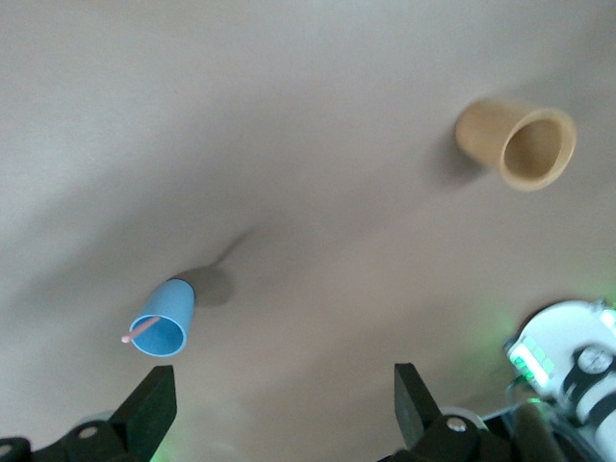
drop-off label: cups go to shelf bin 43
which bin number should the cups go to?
shelf bin 43
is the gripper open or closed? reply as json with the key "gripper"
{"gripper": "open"}
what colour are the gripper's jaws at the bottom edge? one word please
black
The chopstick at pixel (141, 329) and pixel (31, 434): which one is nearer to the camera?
the chopstick at pixel (141, 329)
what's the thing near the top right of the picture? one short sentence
it's a beige, wood-coloured cup lying on its side.
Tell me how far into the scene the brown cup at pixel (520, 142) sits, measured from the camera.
46.9 centimeters
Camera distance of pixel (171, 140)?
49.3 centimeters
